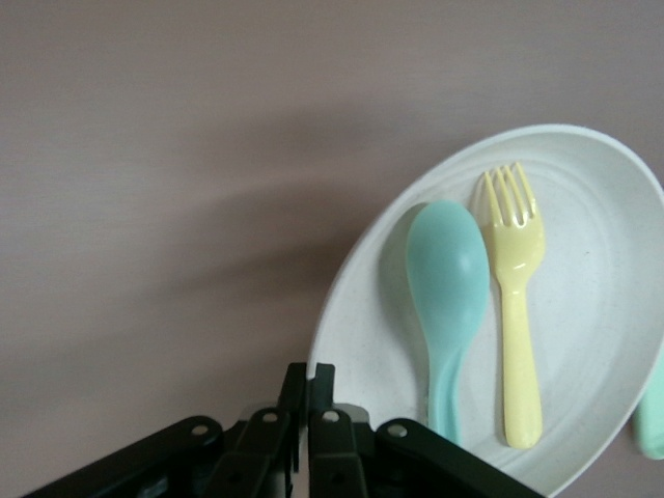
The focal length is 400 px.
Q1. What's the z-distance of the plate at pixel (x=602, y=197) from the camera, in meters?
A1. Roughly 0.18 m.

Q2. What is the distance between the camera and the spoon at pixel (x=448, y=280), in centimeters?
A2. Depth: 15 cm.

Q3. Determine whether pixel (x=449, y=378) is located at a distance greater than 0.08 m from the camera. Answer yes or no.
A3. yes

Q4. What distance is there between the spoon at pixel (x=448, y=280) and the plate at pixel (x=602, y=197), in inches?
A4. 4 in

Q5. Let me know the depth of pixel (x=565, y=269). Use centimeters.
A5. Its depth is about 20 cm.

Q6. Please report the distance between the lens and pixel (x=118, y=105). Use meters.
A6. The camera is 0.23 m from pixel (x=118, y=105).

